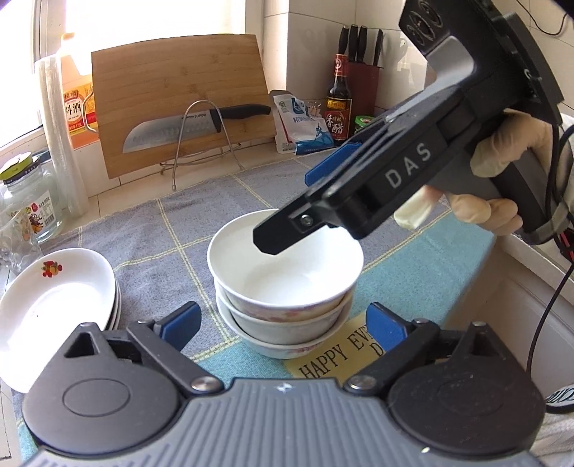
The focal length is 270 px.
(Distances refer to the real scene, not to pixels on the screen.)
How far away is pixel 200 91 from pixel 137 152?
166 millimetres

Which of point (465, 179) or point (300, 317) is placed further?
point (300, 317)

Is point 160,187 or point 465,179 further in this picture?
point 160,187

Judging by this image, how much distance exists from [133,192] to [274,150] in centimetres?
33.4

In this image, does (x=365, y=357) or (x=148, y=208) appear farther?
(x=148, y=208)

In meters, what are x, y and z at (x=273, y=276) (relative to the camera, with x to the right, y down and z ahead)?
(-0.009, 0.031, 0.227)

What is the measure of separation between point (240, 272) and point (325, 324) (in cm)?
8.1

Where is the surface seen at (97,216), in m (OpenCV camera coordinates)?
(-0.329, -0.042, 0.387)

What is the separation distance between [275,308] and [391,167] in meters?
0.102

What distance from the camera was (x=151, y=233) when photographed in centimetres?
34.8

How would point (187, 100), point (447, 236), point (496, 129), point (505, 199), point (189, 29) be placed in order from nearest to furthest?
point (496, 129) < point (505, 199) < point (447, 236) < point (187, 100) < point (189, 29)

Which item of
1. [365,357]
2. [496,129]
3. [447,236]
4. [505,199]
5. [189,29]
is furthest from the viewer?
[189,29]

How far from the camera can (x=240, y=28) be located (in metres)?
0.542

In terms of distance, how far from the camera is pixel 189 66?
41.0cm

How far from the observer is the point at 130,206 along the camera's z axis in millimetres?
401

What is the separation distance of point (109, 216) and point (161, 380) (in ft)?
1.388

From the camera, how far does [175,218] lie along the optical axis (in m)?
0.379

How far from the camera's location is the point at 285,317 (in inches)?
6.06

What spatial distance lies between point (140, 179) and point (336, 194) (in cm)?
53.3

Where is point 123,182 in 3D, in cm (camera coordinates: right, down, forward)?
(-33.6, -12.2, 47.9)

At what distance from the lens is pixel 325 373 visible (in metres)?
0.206

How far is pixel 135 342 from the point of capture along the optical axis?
0.082 metres

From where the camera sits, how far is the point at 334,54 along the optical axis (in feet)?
2.023
